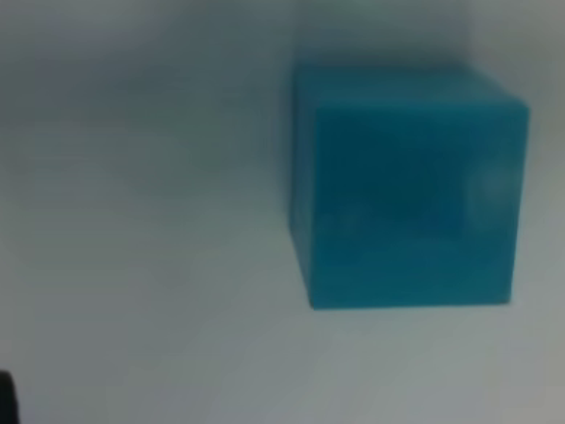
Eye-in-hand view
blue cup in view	N
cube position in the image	<410, 185>
